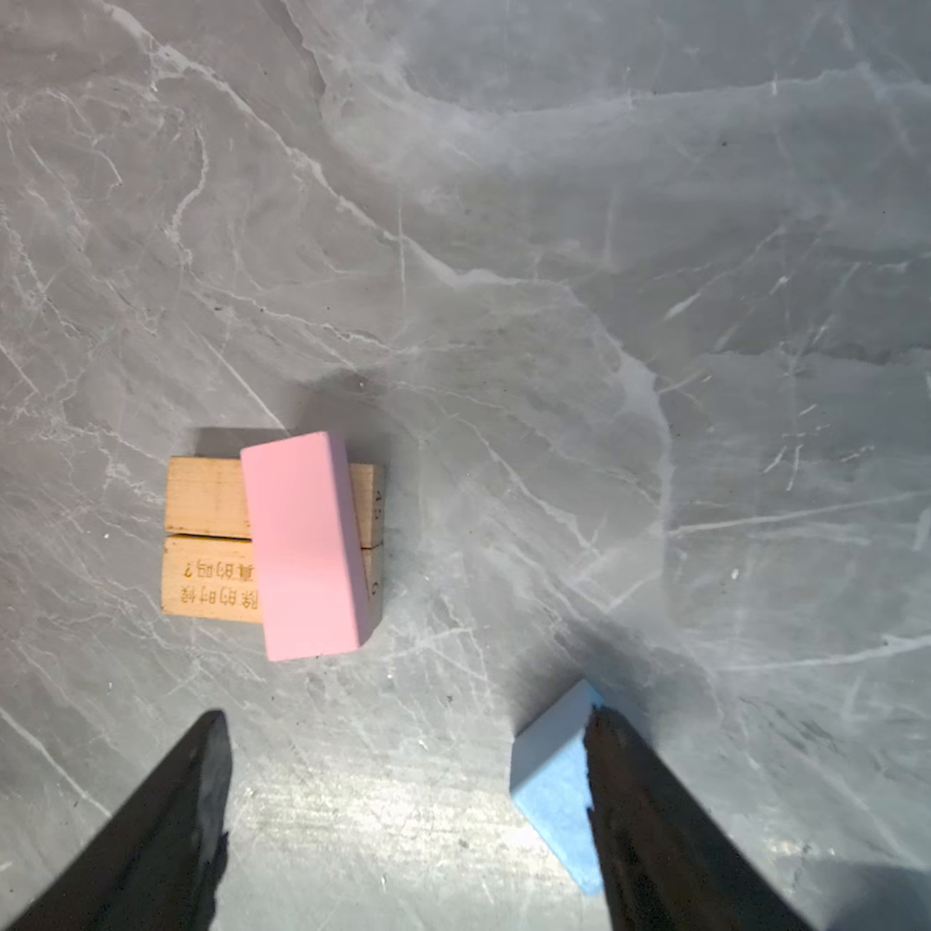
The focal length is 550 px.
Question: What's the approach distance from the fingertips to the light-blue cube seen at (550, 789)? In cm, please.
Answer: 2.6 cm.

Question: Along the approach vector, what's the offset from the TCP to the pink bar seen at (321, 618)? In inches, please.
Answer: 2.3 in.

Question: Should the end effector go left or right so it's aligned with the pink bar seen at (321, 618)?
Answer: Left.

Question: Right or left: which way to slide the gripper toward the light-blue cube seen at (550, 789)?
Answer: Right.

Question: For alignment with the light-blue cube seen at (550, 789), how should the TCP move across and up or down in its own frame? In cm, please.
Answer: 3.8 cm right, then 5.6 cm down.

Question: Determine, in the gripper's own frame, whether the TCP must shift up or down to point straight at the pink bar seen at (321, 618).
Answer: Down.

